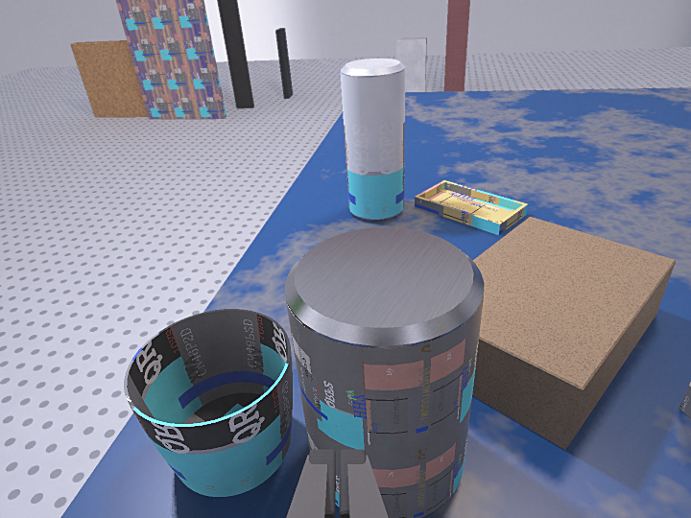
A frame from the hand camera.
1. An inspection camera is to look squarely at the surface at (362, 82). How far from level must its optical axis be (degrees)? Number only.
0
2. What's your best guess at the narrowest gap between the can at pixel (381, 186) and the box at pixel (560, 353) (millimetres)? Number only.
125
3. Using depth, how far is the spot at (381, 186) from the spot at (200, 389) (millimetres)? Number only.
238
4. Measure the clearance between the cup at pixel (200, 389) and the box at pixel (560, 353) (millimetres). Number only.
76
